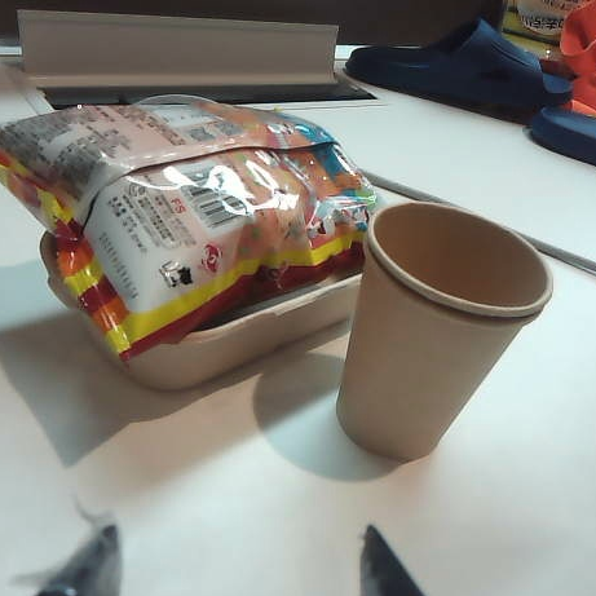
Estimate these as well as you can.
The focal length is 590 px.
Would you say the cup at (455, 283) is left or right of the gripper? For the cup at (455, 283), it's right.
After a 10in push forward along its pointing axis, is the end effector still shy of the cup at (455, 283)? no
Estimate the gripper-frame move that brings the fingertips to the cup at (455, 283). The gripper should go 3.2in right, 1.6in down and 7.1in forward.
